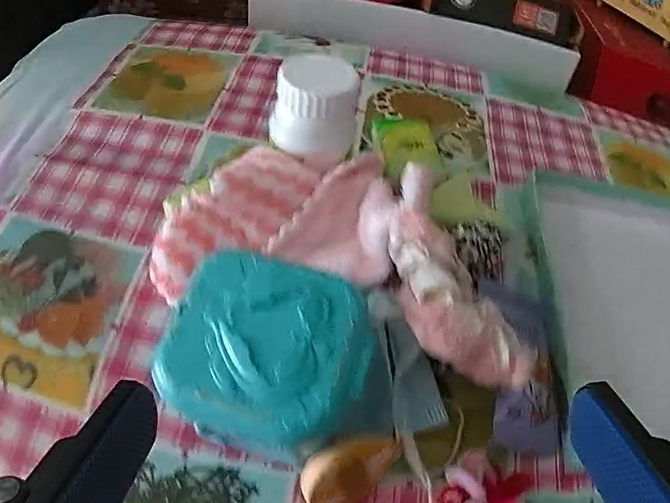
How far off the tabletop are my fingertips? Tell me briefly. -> The tool tip's height over the tabletop is 0.14 m.
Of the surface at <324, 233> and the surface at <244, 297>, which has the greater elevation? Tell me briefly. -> The one that's higher is the surface at <244, 297>.
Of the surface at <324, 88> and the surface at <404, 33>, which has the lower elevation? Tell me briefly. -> The one that's lower is the surface at <404, 33>.
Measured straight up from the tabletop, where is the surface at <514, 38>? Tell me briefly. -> The surface at <514, 38> is 0.03 m above the tabletop.
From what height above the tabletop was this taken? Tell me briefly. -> The camera is 0.26 m above the tabletop.
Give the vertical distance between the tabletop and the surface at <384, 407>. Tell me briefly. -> The surface at <384, 407> is 0.03 m above the tabletop.
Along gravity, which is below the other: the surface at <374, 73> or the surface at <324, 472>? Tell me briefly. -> Of the surface at <374, 73> and the surface at <324, 472>, the surface at <374, 73> is lower.
